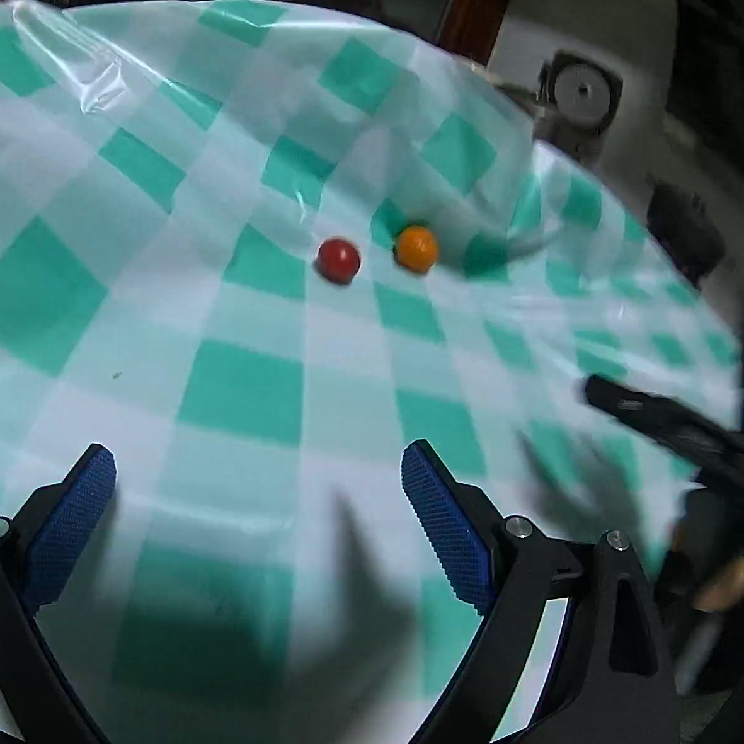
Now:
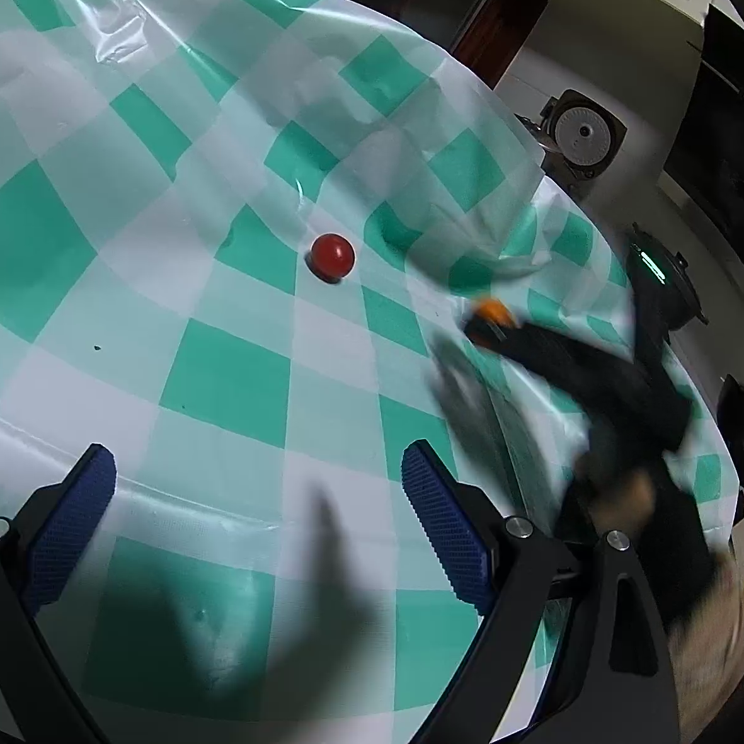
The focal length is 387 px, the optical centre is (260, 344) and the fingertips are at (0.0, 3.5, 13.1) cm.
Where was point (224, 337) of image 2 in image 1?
[236, 350]
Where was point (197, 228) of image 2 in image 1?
[201, 253]
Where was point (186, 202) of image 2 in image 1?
[188, 231]
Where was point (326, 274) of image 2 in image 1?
[334, 278]
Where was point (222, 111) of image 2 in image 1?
[213, 138]
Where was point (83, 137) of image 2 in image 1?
[79, 186]
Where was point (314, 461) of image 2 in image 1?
[331, 459]
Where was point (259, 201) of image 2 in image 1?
[260, 218]
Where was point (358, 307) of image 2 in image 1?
[371, 304]
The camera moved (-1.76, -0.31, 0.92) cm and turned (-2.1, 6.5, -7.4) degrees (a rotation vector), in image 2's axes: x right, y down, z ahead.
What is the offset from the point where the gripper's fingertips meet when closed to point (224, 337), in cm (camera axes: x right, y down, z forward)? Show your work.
Match in image 1: (236, 350)
Lens distortion: small
Corrected for the turn = (236, 350) rotated by (2.1, -6.5, 7.4) degrees = (192, 330)
Shift in x = 192 − 224 = -32 px
Pixels from centre = 192 − 260 = -68 px
Depth = (focal length × move right − pixels from centre × move ahead) / shift = (387 × (-1.76) − (-68) × 0.92) / (-32) = (-681.12 − (-62.56)) / (-32) = -618.56 / (-32) = 19.3 cm
Right of the camera = (x − centre x) × depth / focal length = (224 − 260) × 19.3 / 387 = -1.8 cm
Down from the camera = (y − centre y) × depth / focal length = (337 − 344) × 19.3 / 387 = -0.3 cm
Offset = (right, down, depth) − fingertips = (-1.8, -0.3, 19.3) − (0.0, 3.5, 13.1) = (-1.8, -3.8, 6.2) cm
Between the fingers? no
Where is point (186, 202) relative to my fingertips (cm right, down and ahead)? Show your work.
Match in image 1: (188, 231)
Lens distortion: too large to triangulate
Depth ≈ 20.4 cm
Right of the camera ≈ -4.2 cm
Down from the camera ≈ -8.0 cm
Offset = (right, down, depth) − fingertips = (-4.2, -8.0, 20.4) − (0.0, 3.5, 13.1) = (-4.2, -11.5, 7.3) cm
Between the fingers? no
